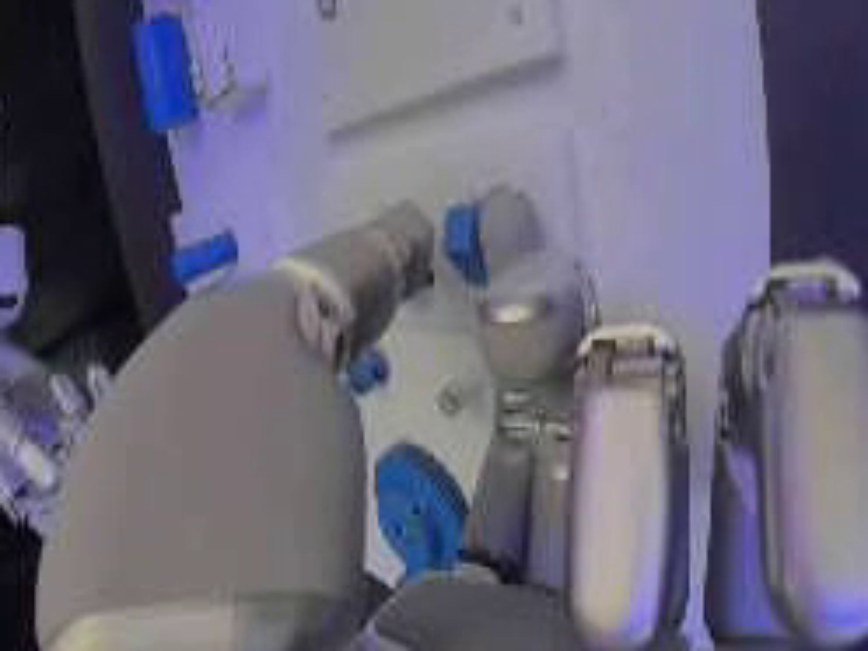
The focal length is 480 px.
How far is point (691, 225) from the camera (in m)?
0.11
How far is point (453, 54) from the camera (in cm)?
13.6
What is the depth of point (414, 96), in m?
0.15
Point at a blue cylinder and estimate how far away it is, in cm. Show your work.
Position in the image: (162, 50)
Endpoints: (156, 16), (174, 127)
Size in the image = √((174 - 156)² + (127 - 16)²) = 112 px
True size ≈ 5.9 cm
Distance = focal length · true size / size in the image = 480 · 5.9 / 112 = 25.3 cm
